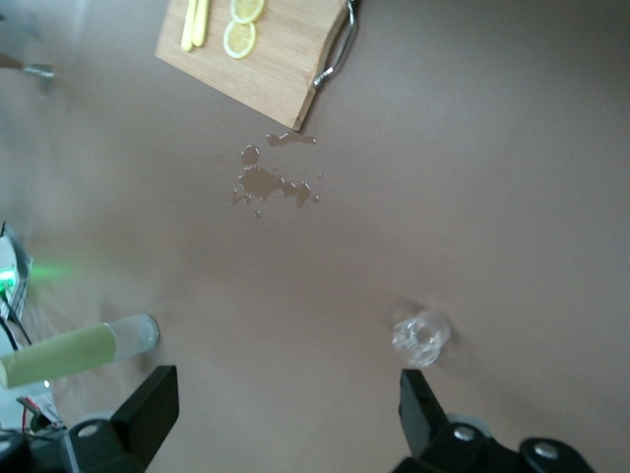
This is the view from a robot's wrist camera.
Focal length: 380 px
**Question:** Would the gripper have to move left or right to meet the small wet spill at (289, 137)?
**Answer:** I'd say left.

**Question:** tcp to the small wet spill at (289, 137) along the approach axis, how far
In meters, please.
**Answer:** It's 0.391m.

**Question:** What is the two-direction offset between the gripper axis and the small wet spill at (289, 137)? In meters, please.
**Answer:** You'd move 0.024m to the left and 0.157m up.

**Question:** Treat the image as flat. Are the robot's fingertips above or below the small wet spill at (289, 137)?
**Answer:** In the image, the robot's fingertips are below the small wet spill at (289, 137).

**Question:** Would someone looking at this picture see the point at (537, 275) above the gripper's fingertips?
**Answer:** Yes.

